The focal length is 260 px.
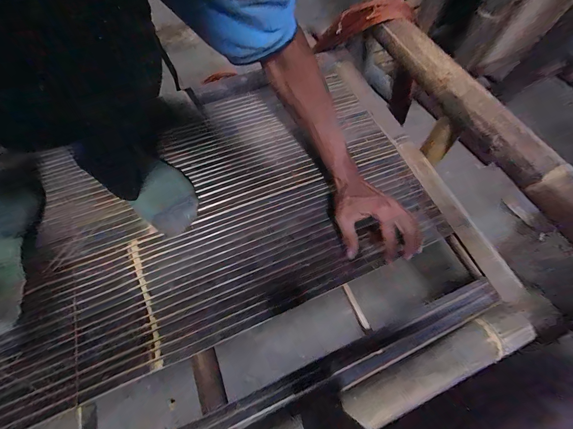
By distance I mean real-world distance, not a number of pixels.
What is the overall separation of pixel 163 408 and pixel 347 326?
0.447 metres

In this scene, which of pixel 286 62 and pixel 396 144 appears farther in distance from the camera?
pixel 396 144

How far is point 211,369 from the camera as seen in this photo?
14.24 inches

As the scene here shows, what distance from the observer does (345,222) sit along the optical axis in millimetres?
400

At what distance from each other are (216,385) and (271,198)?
0.982 ft

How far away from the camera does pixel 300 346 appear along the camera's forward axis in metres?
0.644

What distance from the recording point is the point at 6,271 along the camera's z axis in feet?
1.210

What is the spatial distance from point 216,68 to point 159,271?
0.423 metres

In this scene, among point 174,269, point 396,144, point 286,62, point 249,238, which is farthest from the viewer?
point 396,144

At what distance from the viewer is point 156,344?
0.358 metres

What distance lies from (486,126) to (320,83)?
0.873 feet

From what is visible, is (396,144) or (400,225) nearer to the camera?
(400,225)

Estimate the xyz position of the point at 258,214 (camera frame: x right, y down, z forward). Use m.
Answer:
(-0.050, 0.000, 0.472)

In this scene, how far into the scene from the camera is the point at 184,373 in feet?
2.072

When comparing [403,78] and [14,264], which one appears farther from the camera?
[403,78]

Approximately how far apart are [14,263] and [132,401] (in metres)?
0.378

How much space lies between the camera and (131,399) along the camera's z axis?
556 mm

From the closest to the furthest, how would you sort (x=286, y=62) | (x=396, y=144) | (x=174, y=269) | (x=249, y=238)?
(x=286, y=62)
(x=174, y=269)
(x=249, y=238)
(x=396, y=144)

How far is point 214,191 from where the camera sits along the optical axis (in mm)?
492

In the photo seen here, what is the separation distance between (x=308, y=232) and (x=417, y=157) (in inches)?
10.47

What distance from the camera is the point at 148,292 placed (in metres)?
0.392

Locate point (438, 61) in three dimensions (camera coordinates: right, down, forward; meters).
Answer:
(0.258, -0.259, 0.441)

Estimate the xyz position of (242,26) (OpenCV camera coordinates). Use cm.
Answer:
(-4.8, -20.3, 28.0)
